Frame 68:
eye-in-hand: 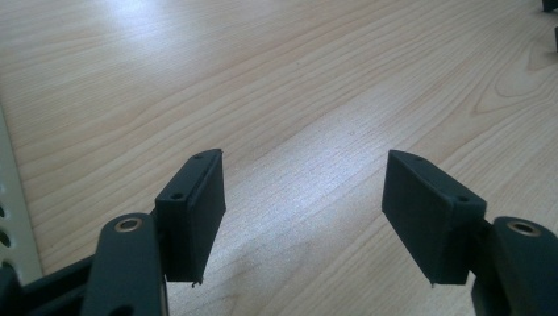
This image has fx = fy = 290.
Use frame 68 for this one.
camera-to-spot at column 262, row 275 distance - 12.6cm.
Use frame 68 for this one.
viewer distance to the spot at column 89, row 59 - 20.7cm.
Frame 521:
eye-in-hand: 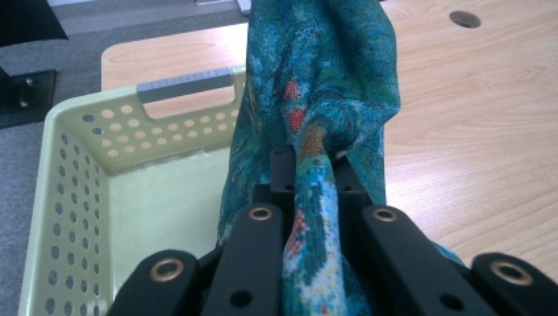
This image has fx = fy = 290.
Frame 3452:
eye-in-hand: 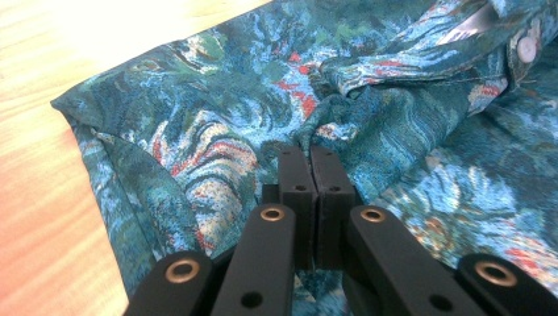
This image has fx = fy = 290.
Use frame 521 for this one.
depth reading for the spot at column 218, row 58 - 38.0cm.
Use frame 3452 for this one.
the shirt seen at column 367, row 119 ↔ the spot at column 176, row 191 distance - 8.7cm.
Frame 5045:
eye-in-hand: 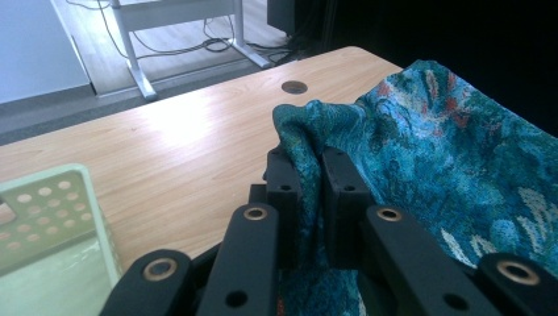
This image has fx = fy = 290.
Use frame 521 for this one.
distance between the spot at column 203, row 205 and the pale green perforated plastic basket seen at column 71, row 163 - 10.8cm.
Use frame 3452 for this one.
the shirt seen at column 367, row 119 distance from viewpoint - 12.3cm.
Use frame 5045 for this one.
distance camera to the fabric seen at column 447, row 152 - 16.0cm.
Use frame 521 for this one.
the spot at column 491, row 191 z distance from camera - 28.3cm.
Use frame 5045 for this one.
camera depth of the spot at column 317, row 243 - 9.2cm.
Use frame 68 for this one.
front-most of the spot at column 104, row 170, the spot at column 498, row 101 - The spot at column 104, row 170.
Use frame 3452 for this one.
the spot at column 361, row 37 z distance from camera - 20.0cm.
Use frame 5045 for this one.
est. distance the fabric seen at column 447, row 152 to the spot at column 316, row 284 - 11.6cm.
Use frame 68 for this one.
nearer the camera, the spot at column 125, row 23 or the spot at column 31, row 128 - The spot at column 31, row 128.
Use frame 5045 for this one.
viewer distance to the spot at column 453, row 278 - 5.0cm.
